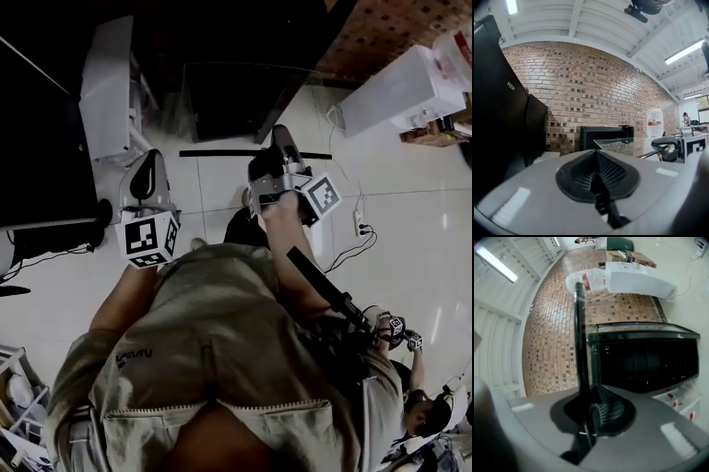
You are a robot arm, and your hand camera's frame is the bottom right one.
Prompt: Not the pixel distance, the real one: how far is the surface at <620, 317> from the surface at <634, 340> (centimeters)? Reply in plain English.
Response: The straight-line distance between the surface at <620, 317> and the surface at <634, 340> is 53.5 centimeters.

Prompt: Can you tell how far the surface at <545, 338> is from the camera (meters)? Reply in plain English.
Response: The distance between the lens and the surface at <545, 338> is 0.902 meters.

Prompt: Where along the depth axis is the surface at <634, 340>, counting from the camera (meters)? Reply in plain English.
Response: The surface at <634, 340> has a depth from the camera of 0.356 meters.

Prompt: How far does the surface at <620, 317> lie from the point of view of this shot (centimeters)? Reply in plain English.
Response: The surface at <620, 317> lies at roughly 73.7 centimeters from the camera.

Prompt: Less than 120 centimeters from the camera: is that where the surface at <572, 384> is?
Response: yes

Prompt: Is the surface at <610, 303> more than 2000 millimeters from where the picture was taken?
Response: no

